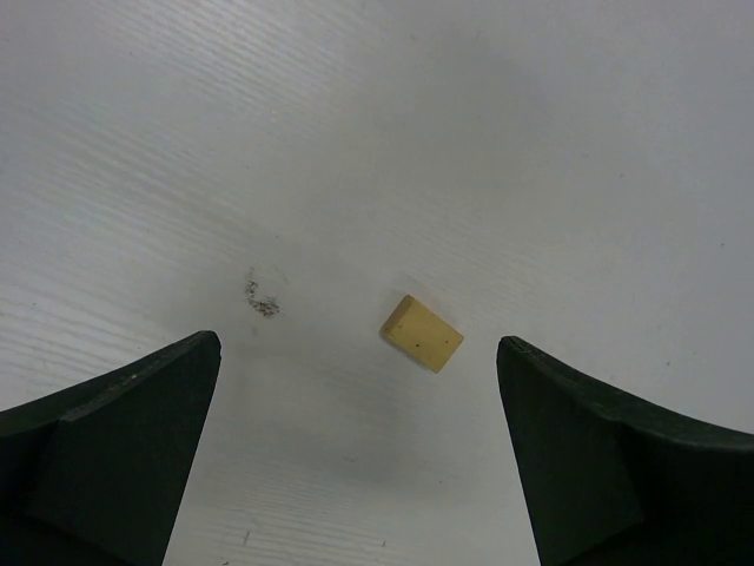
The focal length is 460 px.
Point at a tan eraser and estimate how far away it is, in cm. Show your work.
Pixel: (412, 329)
Edge pixels: (392, 312), (450, 356)
Apparent size = sqrt((450 - 392)^2 + (356 - 312)^2) = 73 px
Actual size ≈ 3.4 cm
Depth = focal length * actual size / apparent size = 460 * 3.4 / 73 = 21.4 cm
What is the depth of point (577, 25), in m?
0.210
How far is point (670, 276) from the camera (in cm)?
25.5
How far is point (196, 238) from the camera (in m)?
0.187
